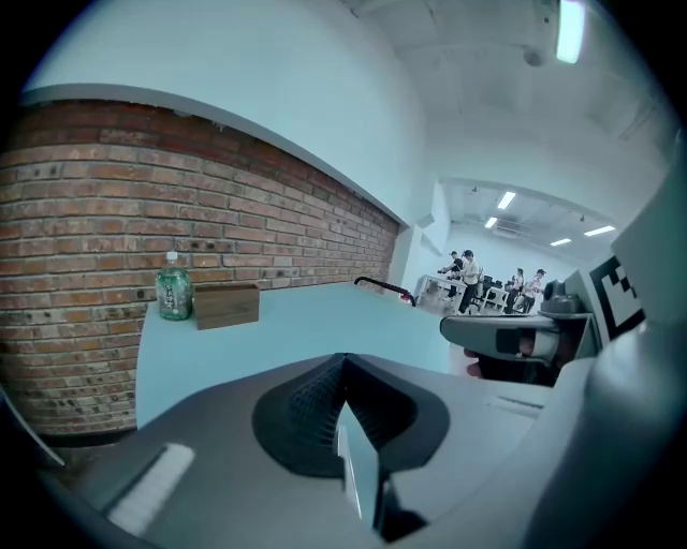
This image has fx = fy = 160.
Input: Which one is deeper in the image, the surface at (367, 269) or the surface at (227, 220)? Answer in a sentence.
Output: Of the surface at (227, 220) and the surface at (367, 269), the more remote from the camera is the surface at (367, 269).
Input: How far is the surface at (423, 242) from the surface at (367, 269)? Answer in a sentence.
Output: The real-world distance between the surface at (423, 242) and the surface at (367, 269) is approximately 2.01m.
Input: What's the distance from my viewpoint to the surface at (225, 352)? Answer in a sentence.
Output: The distance from the camera to the surface at (225, 352) is 0.32m.
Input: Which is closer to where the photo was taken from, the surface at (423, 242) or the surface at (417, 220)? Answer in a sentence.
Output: Between the surface at (423, 242) and the surface at (417, 220), the one that comes first in depth is the surface at (417, 220).
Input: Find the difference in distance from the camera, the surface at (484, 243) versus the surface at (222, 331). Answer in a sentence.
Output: The front-to-back separation from the surface at (222, 331) back to the surface at (484, 243) is 4.10m.
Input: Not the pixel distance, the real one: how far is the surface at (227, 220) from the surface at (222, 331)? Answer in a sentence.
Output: The real-world distance between the surface at (227, 220) and the surface at (222, 331) is approximately 0.42m.
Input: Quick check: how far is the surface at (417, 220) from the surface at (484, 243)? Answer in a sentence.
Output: distance from the surface at (417, 220) to the surface at (484, 243) is roughly 4.89m
